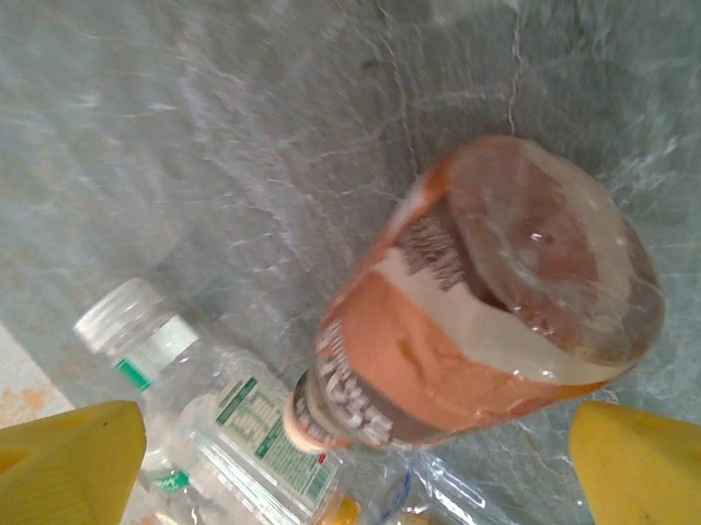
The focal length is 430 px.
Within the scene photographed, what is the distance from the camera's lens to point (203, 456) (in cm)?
20.3

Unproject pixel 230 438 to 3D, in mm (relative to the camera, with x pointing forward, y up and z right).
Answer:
(204, -86, -60)

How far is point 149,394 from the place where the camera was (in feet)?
0.699

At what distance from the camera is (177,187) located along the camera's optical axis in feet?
0.611

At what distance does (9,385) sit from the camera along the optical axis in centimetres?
45.4

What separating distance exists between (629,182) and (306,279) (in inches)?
4.82

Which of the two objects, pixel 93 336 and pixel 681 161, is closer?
pixel 681 161

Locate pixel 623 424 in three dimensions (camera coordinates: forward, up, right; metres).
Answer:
(0.077, -0.030, 0.049)

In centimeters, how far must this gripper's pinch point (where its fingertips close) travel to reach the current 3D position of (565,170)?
7.2

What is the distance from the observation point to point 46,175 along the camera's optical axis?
0.754ft

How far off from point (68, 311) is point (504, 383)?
359 mm

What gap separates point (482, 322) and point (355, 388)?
4.8cm

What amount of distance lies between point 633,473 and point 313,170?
0.120 meters

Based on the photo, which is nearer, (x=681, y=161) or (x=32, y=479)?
(x=32, y=479)

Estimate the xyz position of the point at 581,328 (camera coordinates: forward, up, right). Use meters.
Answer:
(0.073, -0.012, 0.039)

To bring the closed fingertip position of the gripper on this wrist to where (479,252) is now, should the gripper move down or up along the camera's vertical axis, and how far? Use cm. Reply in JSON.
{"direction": "up", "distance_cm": 3.6}

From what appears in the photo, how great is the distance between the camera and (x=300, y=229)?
0.168 metres

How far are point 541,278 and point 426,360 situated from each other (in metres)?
0.027

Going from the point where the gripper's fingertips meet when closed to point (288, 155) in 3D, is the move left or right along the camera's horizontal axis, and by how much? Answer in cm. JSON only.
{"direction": "left", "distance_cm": 2.4}

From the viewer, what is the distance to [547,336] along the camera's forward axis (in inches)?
2.84

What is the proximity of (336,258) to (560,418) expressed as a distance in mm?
107

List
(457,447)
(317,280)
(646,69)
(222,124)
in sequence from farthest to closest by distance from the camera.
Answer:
(457,447), (317,280), (222,124), (646,69)

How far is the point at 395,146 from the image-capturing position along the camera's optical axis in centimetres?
13.0

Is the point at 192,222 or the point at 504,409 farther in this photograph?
the point at 192,222

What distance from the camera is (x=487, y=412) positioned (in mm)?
85

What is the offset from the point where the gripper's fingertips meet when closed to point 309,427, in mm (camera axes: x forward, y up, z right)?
(71, -30, -18)

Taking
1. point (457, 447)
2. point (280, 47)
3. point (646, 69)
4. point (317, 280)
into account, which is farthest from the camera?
point (457, 447)
